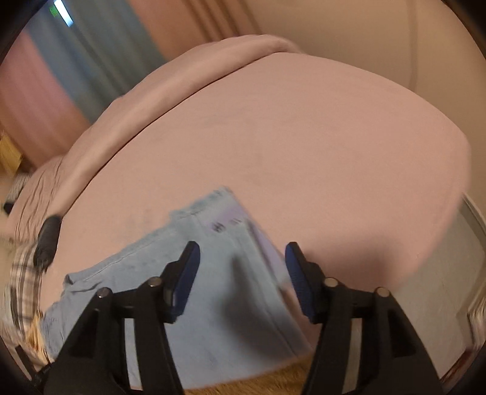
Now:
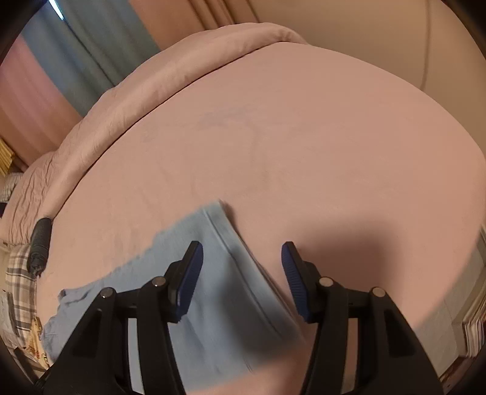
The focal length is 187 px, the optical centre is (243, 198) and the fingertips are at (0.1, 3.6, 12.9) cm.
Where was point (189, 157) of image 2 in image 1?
[195, 155]
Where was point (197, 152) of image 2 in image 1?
[202, 151]
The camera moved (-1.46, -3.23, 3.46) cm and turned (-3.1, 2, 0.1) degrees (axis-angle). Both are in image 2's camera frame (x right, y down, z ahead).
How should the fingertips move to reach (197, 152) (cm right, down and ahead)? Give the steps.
Same point in image 1: (202, 151)
Lens distortion: too large to triangulate
Depth ≈ 25.9 cm
Right of the camera ≈ -6.7 cm
Down from the camera ≈ -6.7 cm
Offset = (right, down, depth) − fingertips = (-6.7, -6.7, 25.9) − (0.1, 3.6, 12.9) = (-6.8, -10.3, 13.0) cm
Between the fingers? no
